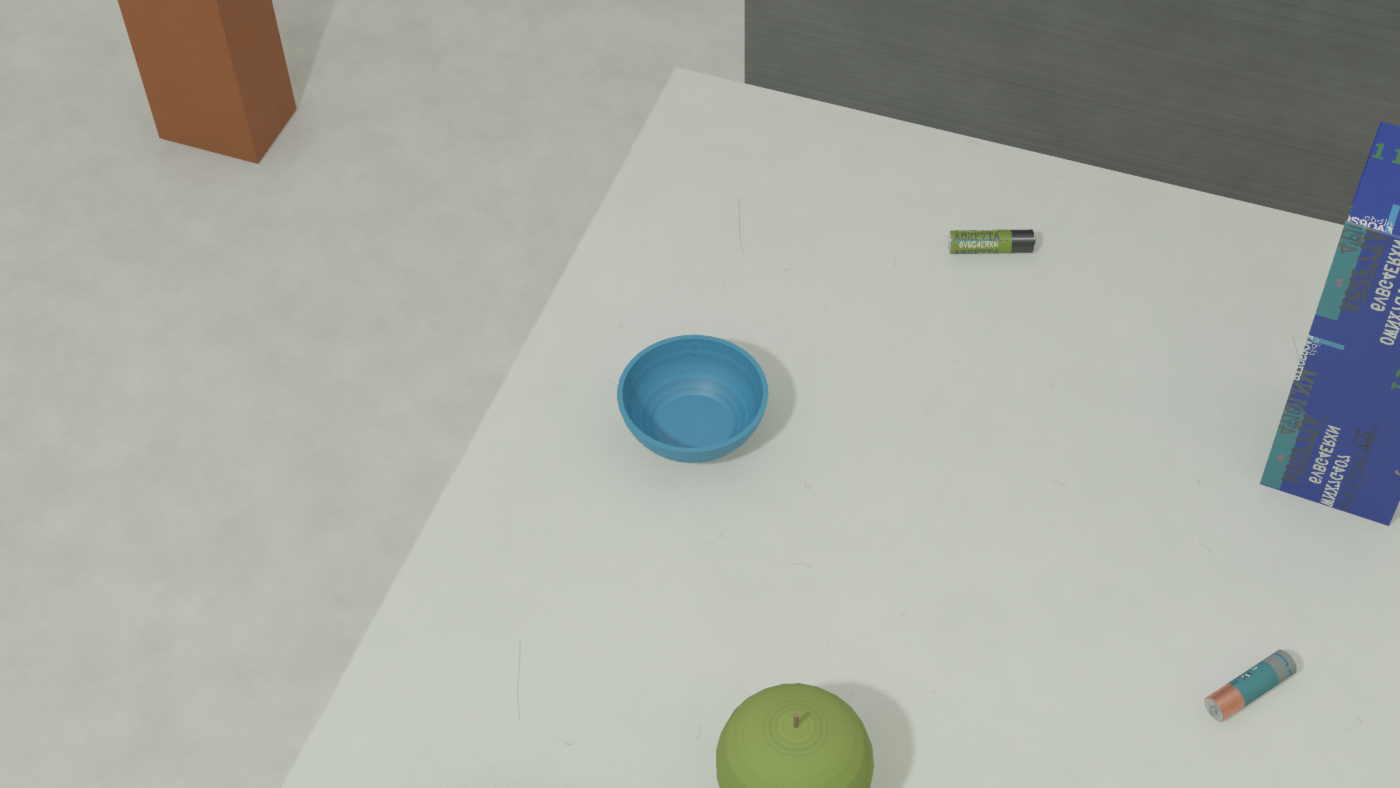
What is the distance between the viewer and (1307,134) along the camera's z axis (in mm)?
1423

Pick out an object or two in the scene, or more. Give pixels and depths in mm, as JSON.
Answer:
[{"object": "battery", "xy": [991, 241], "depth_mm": 1230}]

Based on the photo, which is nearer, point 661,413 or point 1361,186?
point 1361,186

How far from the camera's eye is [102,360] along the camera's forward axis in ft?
7.289

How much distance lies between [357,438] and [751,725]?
4.095 ft

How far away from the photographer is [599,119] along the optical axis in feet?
8.023

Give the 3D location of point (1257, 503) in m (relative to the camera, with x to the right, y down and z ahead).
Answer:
(0.304, 0.060, 1.121)

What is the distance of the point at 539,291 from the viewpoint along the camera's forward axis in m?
2.274

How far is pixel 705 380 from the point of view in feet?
3.837

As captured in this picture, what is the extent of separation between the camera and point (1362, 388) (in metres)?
1.042

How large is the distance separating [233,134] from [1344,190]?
4.486 feet

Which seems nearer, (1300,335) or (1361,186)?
(1361,186)

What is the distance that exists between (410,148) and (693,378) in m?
1.324

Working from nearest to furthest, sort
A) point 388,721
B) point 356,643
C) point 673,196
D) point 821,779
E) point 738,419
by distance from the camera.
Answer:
1. point 821,779
2. point 388,721
3. point 738,419
4. point 673,196
5. point 356,643

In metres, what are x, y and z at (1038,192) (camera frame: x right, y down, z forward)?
(0.209, -0.125, 1.272)

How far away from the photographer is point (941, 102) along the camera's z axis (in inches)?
59.86

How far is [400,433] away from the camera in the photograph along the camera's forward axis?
215.2 centimetres

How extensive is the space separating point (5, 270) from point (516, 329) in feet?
1.926
